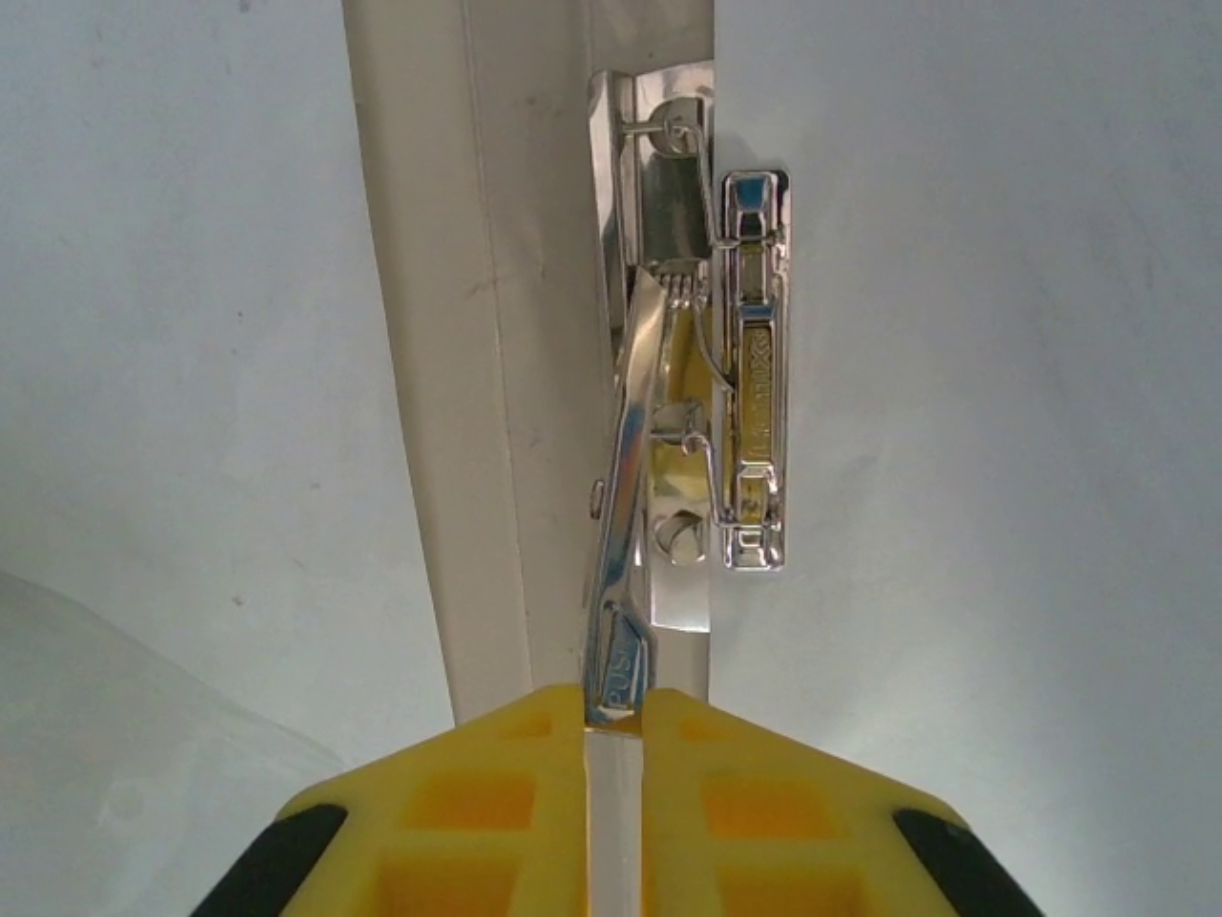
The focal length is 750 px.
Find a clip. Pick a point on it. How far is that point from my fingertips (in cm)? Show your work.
Where the fingertips would meet: pixel (618, 727), depth ≈ 9.4 cm
Clip: pixel (694, 272), depth ≈ 11.9 cm
Forward = object depth - fingertip depth = 11.9 - 9.4 = 2.5 cm
Right of the fingertips ≈ 1.2 cm
Down from the fingertips ≈ -6.3 cm
Total distance = sqrt(forward^2 + right^2 + down^2) = sqrt(2.5^2 + 1.2^2 + (-6.3)^2) = 6.9 cm
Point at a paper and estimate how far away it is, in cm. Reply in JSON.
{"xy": [990, 621], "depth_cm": 14.1}
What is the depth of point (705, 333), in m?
0.122
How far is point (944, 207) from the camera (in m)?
0.118
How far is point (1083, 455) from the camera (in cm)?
12.9
